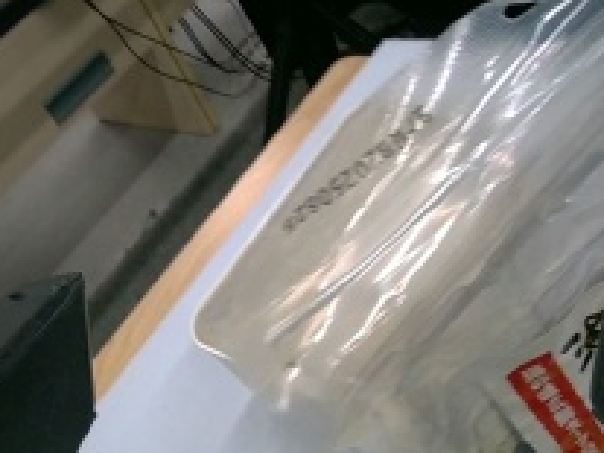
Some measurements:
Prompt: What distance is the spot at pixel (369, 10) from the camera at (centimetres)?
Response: 159.2 cm

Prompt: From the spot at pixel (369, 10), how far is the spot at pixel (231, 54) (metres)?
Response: 0.656 m

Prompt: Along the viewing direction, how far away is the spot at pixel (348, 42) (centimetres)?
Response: 158.3 cm

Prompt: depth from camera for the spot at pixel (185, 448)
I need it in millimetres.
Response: 445 mm

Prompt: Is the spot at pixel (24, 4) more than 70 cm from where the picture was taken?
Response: yes

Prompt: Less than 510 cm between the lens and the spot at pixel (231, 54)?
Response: yes

